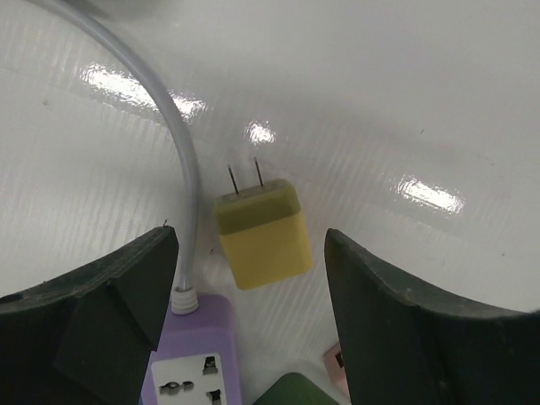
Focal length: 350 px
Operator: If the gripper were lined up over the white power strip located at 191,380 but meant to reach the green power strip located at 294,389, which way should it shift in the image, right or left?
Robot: right
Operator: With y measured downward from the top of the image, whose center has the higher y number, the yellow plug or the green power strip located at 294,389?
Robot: the green power strip
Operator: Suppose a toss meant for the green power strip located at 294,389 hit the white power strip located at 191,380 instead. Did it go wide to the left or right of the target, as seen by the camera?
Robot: left
